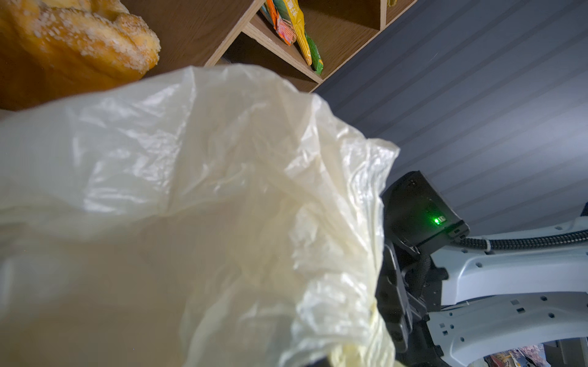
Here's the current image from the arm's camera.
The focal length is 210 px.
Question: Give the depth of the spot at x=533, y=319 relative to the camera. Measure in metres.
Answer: 0.276 metres.

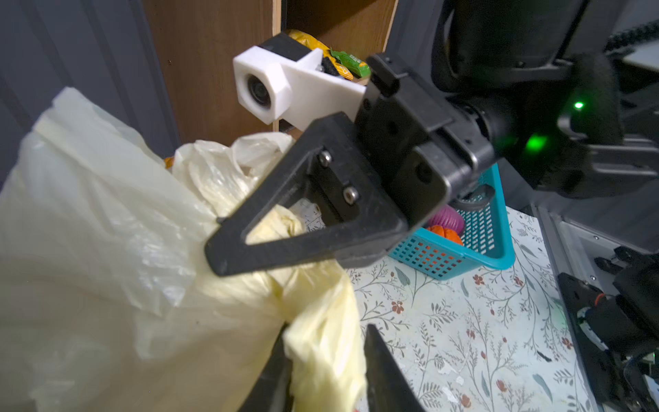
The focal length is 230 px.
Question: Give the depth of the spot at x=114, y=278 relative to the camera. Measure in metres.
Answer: 0.085 metres.

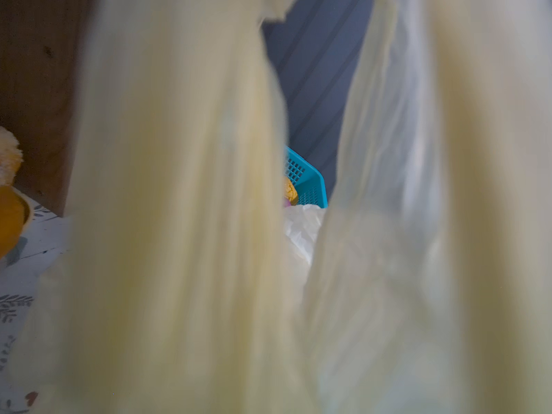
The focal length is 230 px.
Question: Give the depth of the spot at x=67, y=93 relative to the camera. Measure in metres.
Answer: 0.215 metres.

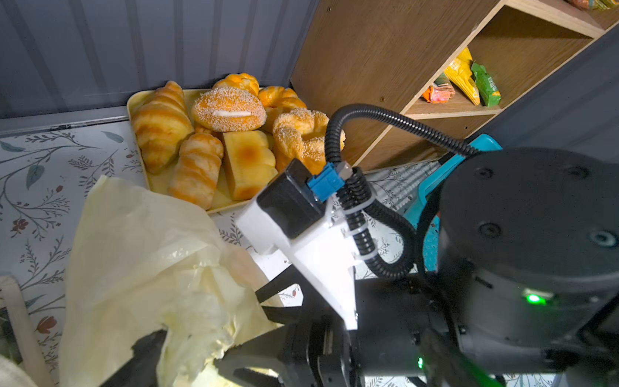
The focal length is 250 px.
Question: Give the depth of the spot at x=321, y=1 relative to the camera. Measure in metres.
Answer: 0.448 metres.

